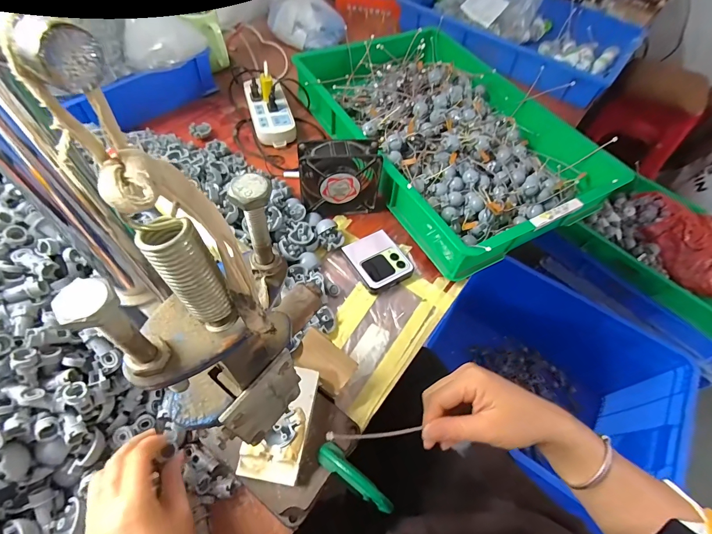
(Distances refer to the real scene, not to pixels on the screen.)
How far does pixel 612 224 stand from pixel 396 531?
1150 millimetres

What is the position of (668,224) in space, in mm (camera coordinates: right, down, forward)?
(1010, -138, 1133)

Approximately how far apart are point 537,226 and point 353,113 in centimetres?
44.4

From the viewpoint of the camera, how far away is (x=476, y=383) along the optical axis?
31.4 cm

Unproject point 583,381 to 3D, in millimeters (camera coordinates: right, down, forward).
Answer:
(802, 406, 1239)

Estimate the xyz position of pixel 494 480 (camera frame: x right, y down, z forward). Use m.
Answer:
(0.188, 0.289, 0.475)

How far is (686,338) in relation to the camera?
102.6cm

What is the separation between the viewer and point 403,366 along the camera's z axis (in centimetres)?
45.0

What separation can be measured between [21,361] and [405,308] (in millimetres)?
413

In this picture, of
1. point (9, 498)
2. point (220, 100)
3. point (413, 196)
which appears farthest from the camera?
point (220, 100)

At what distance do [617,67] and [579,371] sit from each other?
0.966 metres

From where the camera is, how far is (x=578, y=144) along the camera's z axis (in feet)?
2.149

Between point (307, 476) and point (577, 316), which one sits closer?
point (307, 476)

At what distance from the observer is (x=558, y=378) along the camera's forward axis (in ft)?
3.982

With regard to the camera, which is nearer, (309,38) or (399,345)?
(399,345)

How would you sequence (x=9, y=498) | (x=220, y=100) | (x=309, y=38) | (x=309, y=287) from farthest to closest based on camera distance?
1. (x=309, y=38)
2. (x=220, y=100)
3. (x=9, y=498)
4. (x=309, y=287)

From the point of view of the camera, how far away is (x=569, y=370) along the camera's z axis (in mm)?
1255

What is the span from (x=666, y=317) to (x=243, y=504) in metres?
1.231

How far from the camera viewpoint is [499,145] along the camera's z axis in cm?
67.5

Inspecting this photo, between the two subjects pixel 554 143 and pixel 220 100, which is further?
pixel 220 100

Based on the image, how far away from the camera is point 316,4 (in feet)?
3.066

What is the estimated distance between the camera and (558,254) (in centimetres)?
114.8

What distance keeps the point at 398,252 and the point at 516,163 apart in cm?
31.3
